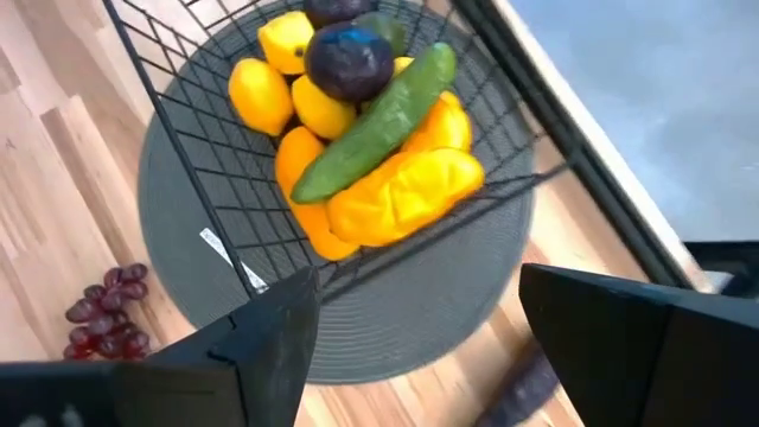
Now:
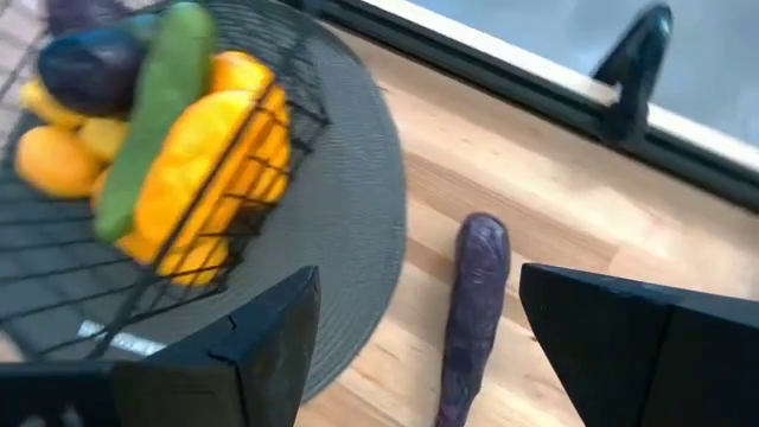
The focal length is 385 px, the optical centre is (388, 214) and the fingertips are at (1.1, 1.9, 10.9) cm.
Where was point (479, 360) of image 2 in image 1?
[513, 423]
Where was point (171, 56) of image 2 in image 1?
[416, 85]
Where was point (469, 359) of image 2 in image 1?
[505, 420]
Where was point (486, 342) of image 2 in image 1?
[524, 416]
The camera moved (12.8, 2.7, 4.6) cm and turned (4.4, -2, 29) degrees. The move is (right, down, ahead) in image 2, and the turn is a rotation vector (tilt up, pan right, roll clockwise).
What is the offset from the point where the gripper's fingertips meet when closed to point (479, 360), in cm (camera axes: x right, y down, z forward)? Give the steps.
In image 1: (513, 423)
Lens distortion: small
Corrected for the turn = (513, 423) rotated by (-4.4, 2, -29) degrees = (631, 369)
Disparity in x = 631 − 479 = 152 px
Pixels from centre = 631 − 388 = 243 px
Depth = (focal length × move right − pixels from centre × move ahead) / disparity = (385 × 12.8 − 243 × 4.6) / 152 = (4928 − 1117.8) / 152 = 3810.2 / 152 = 25.1 cm
Right of the camera = (x − centre x) × depth / focal length = (479 − 388) × 25.1 / 385 = 5.9 cm
Down from the camera = (y − centre y) × depth / focal length = (360 − 214) × 25.1 / 385 = 9.5 cm
From the fingertips = (right, down, depth) − fingertips = (5.9, 9.5, 25.1) − (1.1, 1.9, 10.9) = (4.8, 7.6, 14.2) cm
Would the fingertips close on that exact spot? no
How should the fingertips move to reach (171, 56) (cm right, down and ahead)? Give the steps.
In image 1: (416, 85)
Lens distortion: small
Corrected for the turn = (416, 85) rotated by (-4.4, 2, -29) degrees = (371, 115)
Disparity in x = 371 − 171 = 200 px
Pixels from centre = 371 − 388 = -17 px
Depth = (focal length × move right − pixels from centre × move ahead) / disparity = (385 × 12.8 − (-17) × 4.6) / 200 = (4928 − (-78.2)) / 200 = 5006.2 / 200 = 25.0 cm
Right of the camera ≈ -14.2 cm
Down from the camera ≈ -10.5 cm
From the fingertips = (right, down, depth) − fingertips = (-14.2, -10.5, 25.0) − (1.1, 1.9, 10.9) = (-15.3, -12.4, 14.1) cm
Would the fingertips close on that exact spot? no
